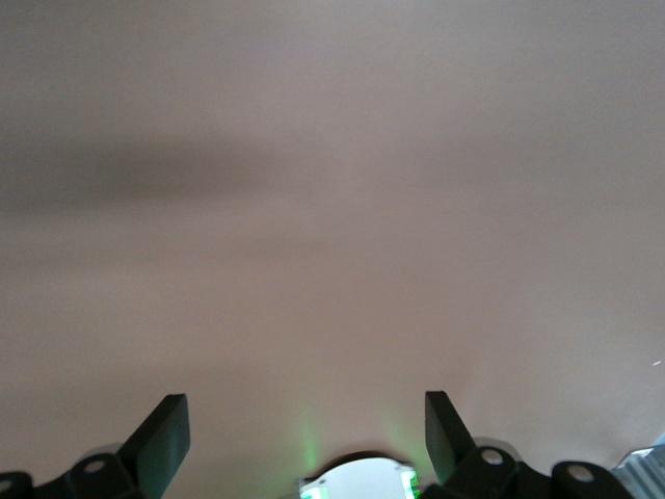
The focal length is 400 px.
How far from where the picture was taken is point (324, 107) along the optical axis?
0.960ft

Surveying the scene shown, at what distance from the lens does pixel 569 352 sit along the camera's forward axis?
56.3 centimetres

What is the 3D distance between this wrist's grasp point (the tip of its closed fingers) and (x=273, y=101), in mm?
207

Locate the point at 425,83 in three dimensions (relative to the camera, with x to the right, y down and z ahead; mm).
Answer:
(67, -124, 296)

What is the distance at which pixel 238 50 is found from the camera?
0.852ft

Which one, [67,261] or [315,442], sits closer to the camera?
[67,261]

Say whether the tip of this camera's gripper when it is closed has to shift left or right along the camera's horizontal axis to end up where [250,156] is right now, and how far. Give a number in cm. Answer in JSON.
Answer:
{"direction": "left", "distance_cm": 5.3}

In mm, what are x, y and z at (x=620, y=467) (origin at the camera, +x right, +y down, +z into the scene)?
(629, 475, 877)

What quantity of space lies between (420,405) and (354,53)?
1.552 ft

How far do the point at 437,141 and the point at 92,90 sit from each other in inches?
9.85

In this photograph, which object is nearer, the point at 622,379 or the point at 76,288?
the point at 76,288

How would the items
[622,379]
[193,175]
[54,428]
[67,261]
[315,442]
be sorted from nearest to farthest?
[193,175], [67,261], [54,428], [315,442], [622,379]

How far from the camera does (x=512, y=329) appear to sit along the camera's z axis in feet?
1.644

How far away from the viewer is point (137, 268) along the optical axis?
0.343 metres

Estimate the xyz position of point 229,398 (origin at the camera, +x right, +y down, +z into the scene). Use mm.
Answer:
(-125, 174, 473)

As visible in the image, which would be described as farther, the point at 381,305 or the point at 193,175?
the point at 381,305

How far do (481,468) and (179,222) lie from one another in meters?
0.289

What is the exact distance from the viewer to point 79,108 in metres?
0.262

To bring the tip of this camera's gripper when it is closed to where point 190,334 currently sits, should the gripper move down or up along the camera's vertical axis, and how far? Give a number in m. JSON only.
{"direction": "down", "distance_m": 0.023}

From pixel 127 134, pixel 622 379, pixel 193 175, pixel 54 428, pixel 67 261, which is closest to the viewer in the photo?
pixel 127 134

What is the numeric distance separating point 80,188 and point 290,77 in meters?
0.174

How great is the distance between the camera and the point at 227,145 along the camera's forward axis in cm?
29.5

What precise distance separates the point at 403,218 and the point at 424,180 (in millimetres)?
40

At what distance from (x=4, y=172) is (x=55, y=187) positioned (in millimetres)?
30

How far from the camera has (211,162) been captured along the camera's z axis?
301 millimetres

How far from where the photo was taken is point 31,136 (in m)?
0.266

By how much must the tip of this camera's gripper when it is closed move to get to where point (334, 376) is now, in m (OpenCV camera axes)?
(0.010, 0.093, 0.324)
